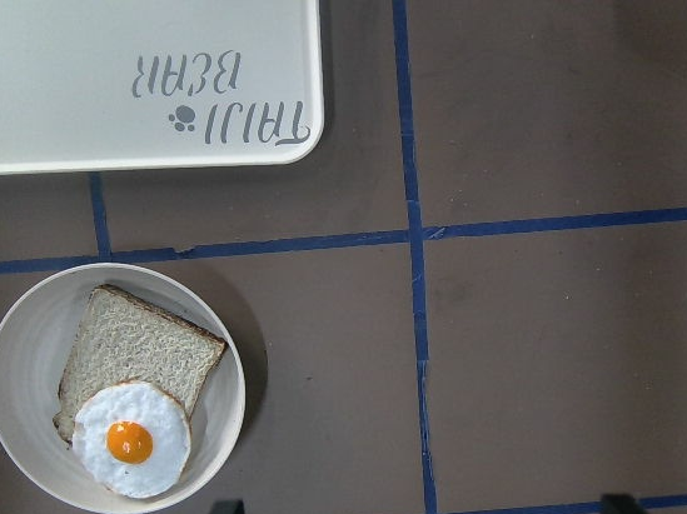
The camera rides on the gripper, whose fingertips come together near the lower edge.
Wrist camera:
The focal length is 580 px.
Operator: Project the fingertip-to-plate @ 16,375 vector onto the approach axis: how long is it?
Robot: 29.1 cm
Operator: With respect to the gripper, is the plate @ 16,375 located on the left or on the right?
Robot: left
